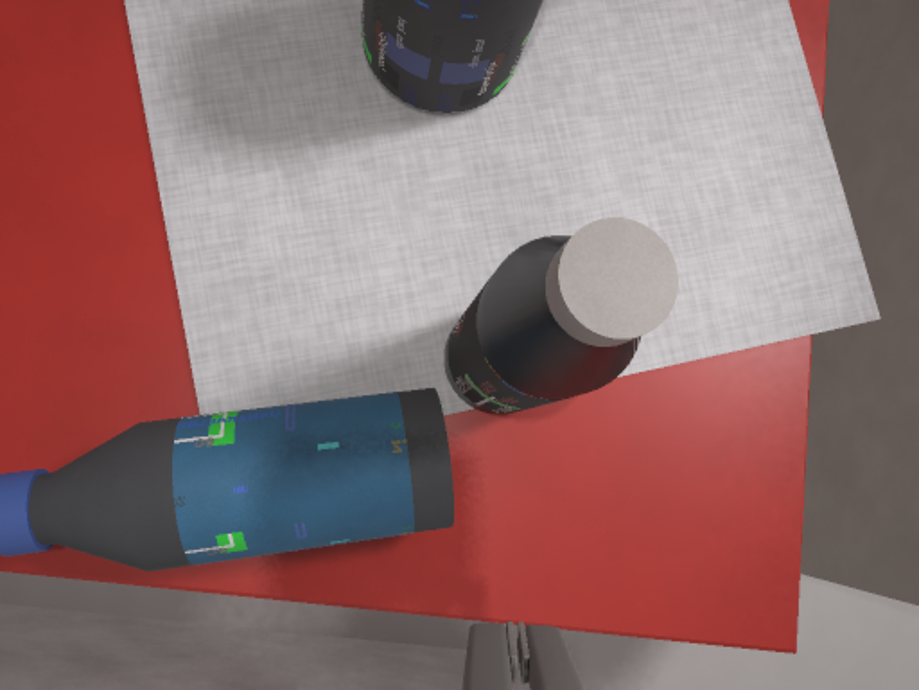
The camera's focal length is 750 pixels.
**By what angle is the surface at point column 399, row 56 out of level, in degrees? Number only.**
90

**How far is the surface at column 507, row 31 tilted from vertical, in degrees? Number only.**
0

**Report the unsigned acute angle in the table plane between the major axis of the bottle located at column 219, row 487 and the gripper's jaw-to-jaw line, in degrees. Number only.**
10

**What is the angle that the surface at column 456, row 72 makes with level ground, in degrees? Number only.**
90

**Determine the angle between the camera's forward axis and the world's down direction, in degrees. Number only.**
11

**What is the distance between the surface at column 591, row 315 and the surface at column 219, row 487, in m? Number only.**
0.151

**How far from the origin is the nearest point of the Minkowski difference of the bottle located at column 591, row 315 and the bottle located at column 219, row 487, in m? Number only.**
0.011

